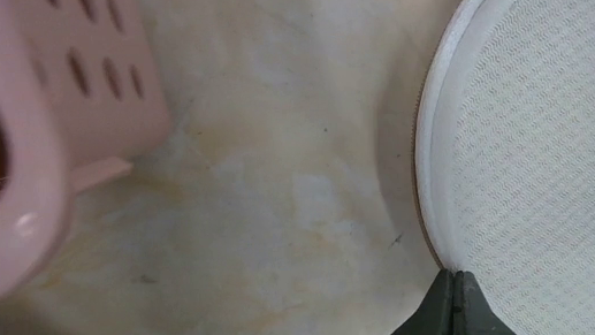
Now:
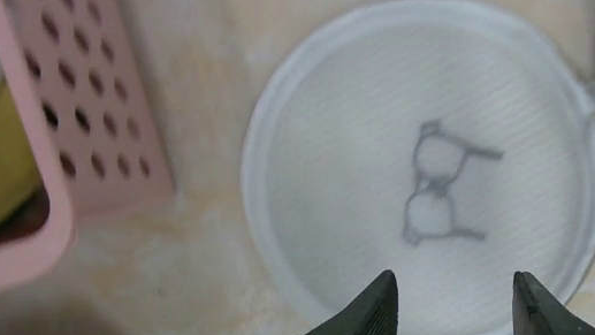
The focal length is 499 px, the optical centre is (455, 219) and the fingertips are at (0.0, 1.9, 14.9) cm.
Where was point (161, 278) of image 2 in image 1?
[146, 257]
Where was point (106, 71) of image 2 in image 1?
out of view
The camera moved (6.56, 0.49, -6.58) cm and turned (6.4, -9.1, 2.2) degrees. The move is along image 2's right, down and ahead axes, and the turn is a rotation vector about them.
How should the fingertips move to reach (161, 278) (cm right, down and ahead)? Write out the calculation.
In image 1: (146, 257)
Lens distortion: small
Without the rotation = (146, 257) rotated by (-6.4, 9.1, -2.2) degrees = (245, 318)
Disparity in x = 245 − 161 = 84 px
Pixels from centre = 245 − 455 = -210 px
Depth = (focal length × move right − pixels from centre × move ahead) / disparity = (499 × 6.56 − (-210) × (-6.58)) / 84 = (3273.44 − 1381.8) / 84 = 1891.64 / 84 = 22.5 cm
Right of the camera ≈ -13.4 cm
Down from the camera ≈ 2.6 cm
From the fingertips = (right, down, depth) − fingertips = (-13.4, 2.6, 22.5) − (0.0, 1.9, 14.9) = (-13.4, 0.7, 7.6) cm
If I closed now, would that point be between the fingertips? no
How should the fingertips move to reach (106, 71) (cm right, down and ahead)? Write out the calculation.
In image 1: out of view, so can't triangulate
Depth ≈ 18.0 cm
Right of the camera ≈ -12.8 cm
Down from the camera ≈ -5.4 cm
From the fingertips = (right, down, depth) − fingertips = (-12.8, -5.4, 18.0) − (0.0, 1.9, 14.9) = (-12.8, -7.3, 3.1) cm
If I closed now, would that point be between the fingertips? no
